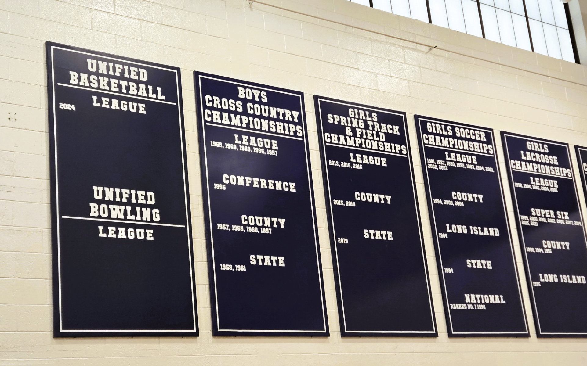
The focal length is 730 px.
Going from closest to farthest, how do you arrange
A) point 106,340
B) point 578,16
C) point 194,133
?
point 106,340 → point 194,133 → point 578,16

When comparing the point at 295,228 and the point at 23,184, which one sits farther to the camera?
the point at 295,228

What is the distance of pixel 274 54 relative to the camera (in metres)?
5.96

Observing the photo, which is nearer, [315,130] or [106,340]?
[106,340]

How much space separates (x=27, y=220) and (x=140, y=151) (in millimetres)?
912

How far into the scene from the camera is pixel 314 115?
235 inches

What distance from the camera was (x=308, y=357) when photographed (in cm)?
518

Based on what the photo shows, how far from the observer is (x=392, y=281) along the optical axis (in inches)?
227

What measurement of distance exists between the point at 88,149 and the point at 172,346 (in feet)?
4.59

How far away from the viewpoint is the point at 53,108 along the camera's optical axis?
188 inches

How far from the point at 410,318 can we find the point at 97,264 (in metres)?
2.51

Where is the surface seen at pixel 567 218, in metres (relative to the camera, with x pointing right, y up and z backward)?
(2.63, -0.34, -7.00)

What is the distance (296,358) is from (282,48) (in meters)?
2.52

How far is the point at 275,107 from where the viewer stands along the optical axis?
5754 mm

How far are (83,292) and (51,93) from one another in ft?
4.43

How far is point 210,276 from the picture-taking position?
497 centimetres

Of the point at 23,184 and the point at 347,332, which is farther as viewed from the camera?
the point at 347,332

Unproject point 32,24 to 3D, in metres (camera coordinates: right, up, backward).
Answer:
(-1.78, 1.08, -4.95)

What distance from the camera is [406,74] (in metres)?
6.68

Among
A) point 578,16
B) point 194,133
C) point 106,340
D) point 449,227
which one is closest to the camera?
point 106,340

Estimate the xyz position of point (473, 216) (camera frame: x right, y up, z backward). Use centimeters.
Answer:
(159, -29, -645)

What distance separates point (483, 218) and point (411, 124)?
1.05m

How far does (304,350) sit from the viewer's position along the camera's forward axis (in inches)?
204
